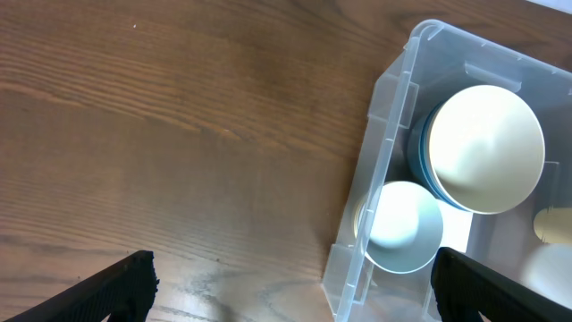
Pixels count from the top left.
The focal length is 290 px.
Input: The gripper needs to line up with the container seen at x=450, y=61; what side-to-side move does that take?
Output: I'd say 219 mm right.
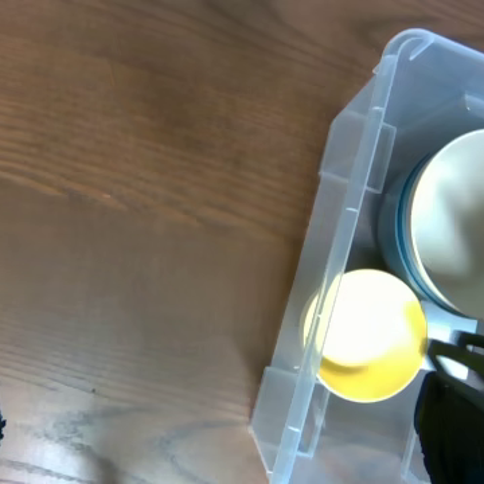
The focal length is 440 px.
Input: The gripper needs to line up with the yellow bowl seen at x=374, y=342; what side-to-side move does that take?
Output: I'd say 175 mm right.
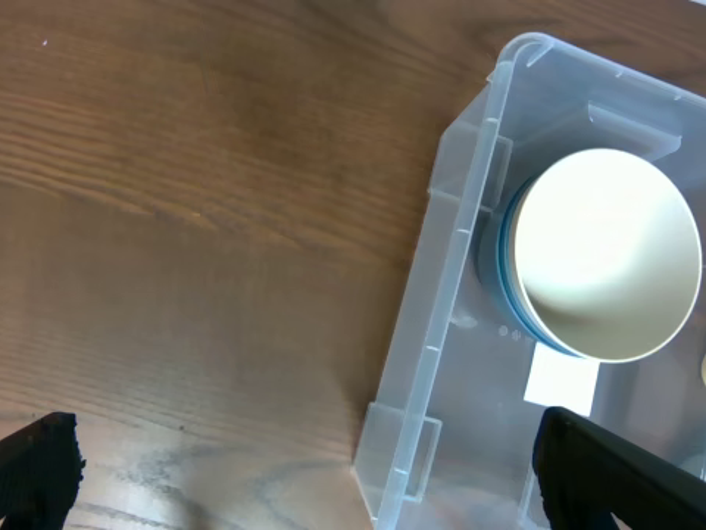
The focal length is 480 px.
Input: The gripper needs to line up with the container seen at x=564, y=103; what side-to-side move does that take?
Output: I'd say 220 mm right.
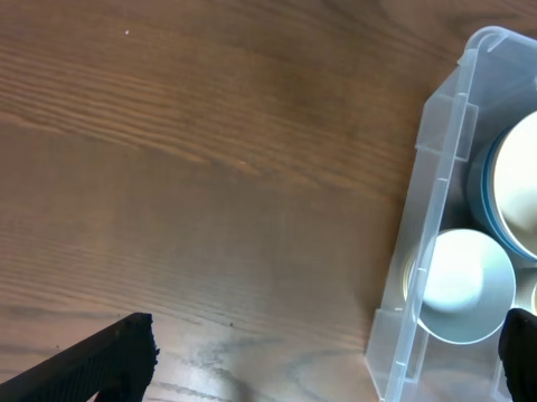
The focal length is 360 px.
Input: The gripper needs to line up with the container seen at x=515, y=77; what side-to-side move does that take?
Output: I'd say 213 mm right.
